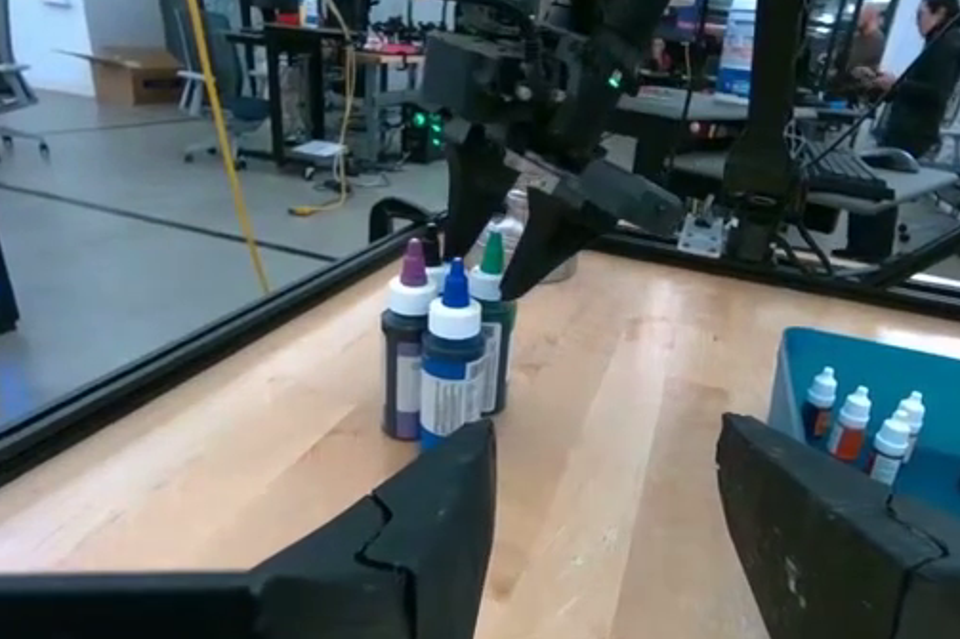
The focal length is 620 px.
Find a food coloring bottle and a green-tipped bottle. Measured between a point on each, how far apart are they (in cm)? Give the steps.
Food coloring bottle: at (411, 288), depth ≈ 34.0 cm
Green-tipped bottle: at (487, 273), depth ≈ 36.9 cm
Difference across the image ≈ 4.1 cm
Depth difference = 36.9 - 34.0 = 2.9 cm
Straight-line distance = √(difference across the image² + depth difference²) = √(4.1² + 2.9²) = 5.0 cm
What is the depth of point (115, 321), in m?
2.029
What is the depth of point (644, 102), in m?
1.134
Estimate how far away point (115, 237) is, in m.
2.684
